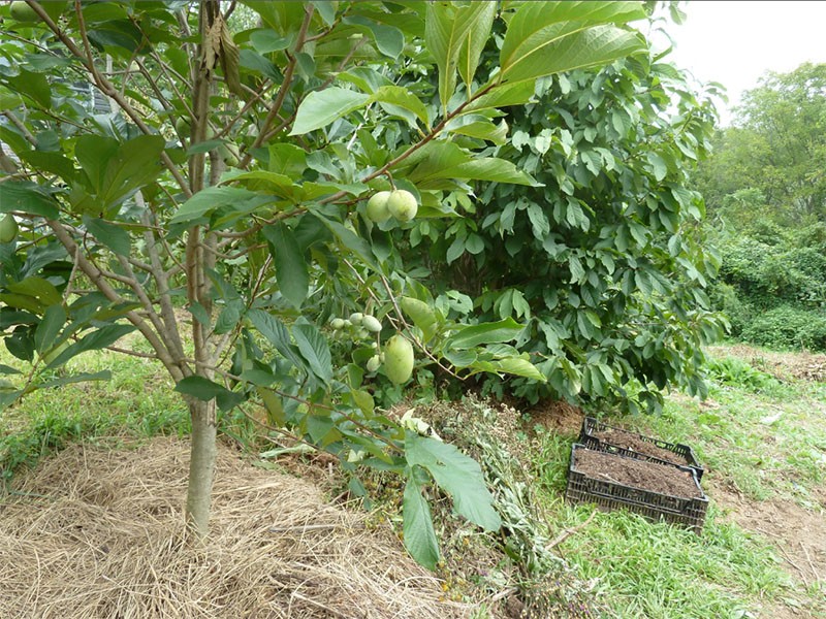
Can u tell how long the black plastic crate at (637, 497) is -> Estimated 0.61 m.
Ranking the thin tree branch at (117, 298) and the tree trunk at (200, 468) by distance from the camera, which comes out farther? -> It's the tree trunk.
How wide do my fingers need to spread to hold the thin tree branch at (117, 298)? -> Close to 0.02 m.
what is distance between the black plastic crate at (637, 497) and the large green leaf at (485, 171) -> I'd say 2.30 m.
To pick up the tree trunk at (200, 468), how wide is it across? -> About 0.07 m, judging by the image.
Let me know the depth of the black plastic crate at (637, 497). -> The camera is 3.00 m from the black plastic crate at (637, 497).
